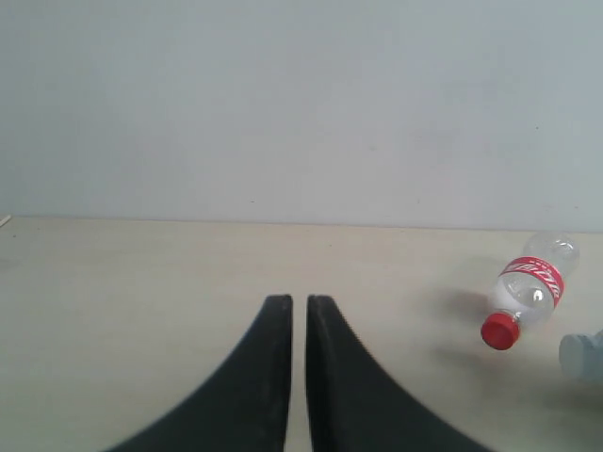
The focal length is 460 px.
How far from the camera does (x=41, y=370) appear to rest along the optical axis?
0.412 m

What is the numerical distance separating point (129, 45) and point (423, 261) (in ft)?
1.529

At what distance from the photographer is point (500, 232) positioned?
2.352 feet

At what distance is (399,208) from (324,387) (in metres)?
0.635

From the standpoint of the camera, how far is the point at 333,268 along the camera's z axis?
594mm

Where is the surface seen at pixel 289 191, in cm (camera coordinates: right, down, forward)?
(-1.5, -2.0, 68.0)

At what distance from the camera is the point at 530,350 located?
0.464 metres

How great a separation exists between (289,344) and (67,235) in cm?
63.4

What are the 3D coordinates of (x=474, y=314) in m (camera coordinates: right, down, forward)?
(0.192, 0.121, 0.514)

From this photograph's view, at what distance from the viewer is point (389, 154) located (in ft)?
2.141

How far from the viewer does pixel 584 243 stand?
69.2cm

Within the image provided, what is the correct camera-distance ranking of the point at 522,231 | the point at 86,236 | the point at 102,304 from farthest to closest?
the point at 522,231, the point at 86,236, the point at 102,304

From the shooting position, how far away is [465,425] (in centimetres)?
37.7

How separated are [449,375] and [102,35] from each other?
1.782 ft

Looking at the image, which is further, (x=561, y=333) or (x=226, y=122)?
(x=226, y=122)

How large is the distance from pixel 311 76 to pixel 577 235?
47.4cm

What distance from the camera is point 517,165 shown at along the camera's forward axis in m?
0.663

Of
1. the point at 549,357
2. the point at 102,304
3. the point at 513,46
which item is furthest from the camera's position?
the point at 513,46

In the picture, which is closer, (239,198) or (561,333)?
(561,333)

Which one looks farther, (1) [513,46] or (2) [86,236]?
(2) [86,236]

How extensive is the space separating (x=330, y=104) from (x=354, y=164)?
0.096 metres

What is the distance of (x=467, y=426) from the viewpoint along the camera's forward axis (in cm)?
37.6

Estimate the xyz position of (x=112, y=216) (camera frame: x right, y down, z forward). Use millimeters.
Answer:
(-280, 16, 697)
